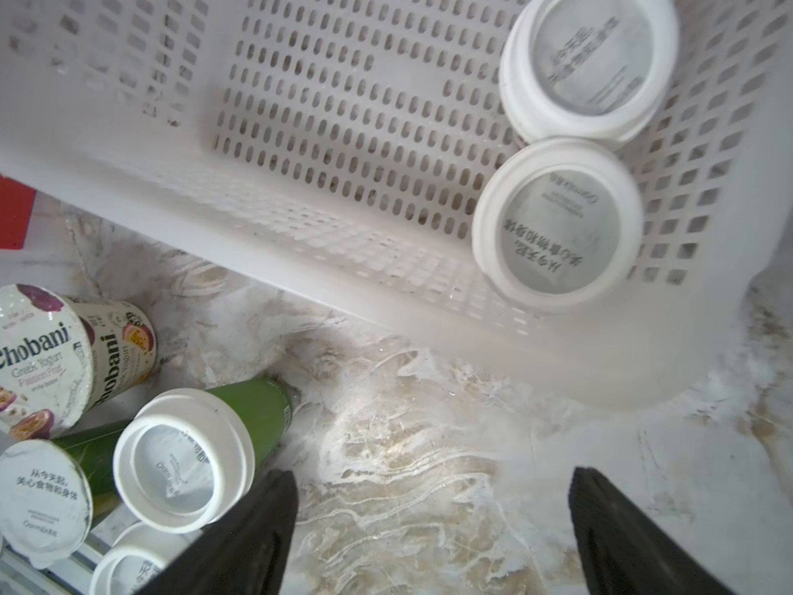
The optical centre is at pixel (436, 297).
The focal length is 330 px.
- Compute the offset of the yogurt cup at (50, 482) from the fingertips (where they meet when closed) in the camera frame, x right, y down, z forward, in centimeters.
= -23.6, 5.6, 10.9
